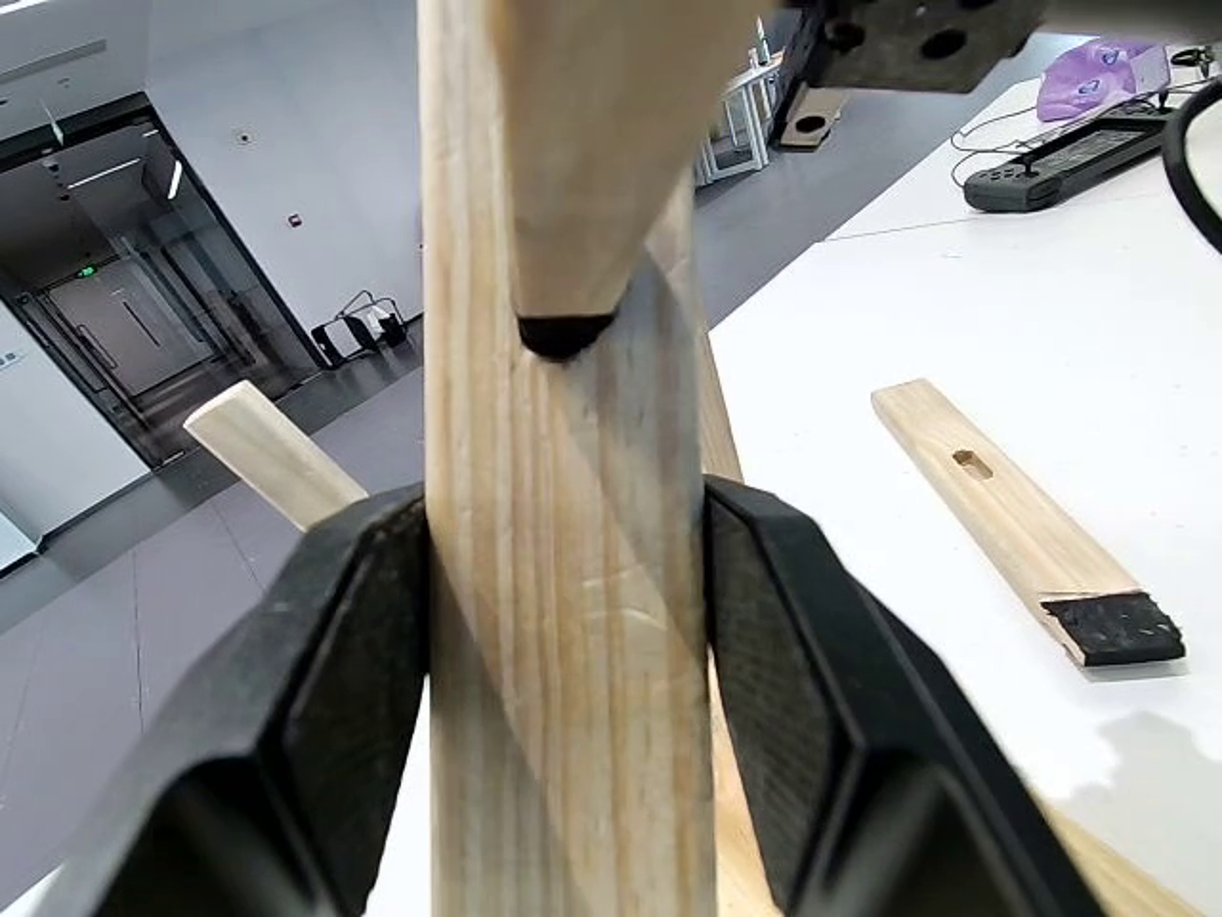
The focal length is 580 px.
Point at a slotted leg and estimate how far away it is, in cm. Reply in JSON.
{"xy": [1003, 505], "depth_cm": 31.6}
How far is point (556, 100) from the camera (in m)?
0.051
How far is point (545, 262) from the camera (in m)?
0.066
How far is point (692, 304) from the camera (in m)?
0.088
